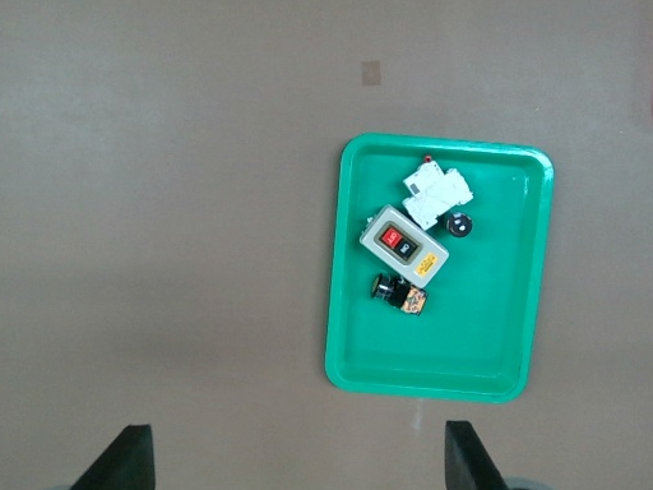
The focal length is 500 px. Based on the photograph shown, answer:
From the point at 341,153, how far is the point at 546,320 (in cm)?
35.0

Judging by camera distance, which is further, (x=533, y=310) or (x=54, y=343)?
(x=54, y=343)

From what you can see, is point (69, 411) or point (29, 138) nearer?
point (29, 138)

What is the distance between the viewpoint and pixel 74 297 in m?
0.663

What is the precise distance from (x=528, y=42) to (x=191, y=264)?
0.511m

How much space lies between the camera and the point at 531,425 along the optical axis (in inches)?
26.36

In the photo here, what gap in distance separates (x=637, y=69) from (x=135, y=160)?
25.31 inches

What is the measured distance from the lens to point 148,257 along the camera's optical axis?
0.653 metres

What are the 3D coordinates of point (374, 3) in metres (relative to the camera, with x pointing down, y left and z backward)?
(-0.297, -0.059, -0.604)

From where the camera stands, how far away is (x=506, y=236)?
0.634 meters

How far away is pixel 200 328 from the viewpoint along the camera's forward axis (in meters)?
0.664

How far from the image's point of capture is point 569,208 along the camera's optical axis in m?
0.631

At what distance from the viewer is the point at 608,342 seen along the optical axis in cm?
65.2

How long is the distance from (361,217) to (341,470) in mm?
353

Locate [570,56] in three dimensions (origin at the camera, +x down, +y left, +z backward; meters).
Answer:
(-0.234, -0.304, -0.606)

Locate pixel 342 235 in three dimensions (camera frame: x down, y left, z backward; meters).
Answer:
(-0.012, -0.020, -0.613)

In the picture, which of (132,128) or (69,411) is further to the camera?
(69,411)

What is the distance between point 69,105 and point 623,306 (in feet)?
2.514

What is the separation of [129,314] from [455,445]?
610 millimetres

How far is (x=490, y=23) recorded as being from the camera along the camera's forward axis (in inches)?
23.77

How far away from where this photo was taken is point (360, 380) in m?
0.643
